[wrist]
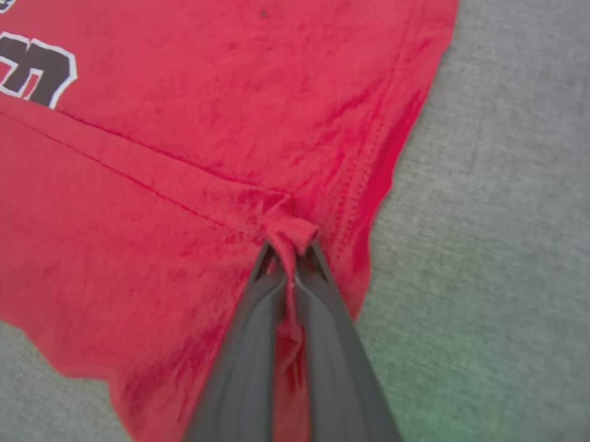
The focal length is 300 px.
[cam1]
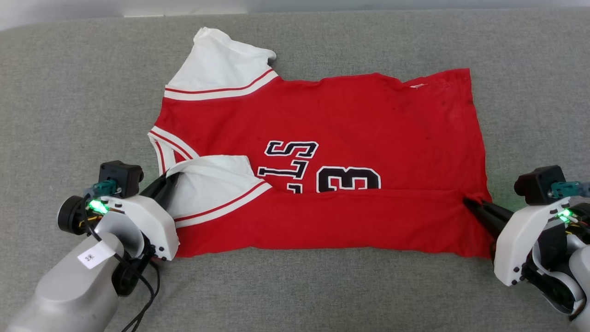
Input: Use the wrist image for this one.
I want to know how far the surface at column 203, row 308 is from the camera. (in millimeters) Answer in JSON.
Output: {"result_mm": 100}
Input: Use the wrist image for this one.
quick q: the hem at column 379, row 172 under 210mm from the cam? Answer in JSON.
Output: {"result": true}
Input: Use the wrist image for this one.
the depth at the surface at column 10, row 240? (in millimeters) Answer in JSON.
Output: {"result_mm": 115}
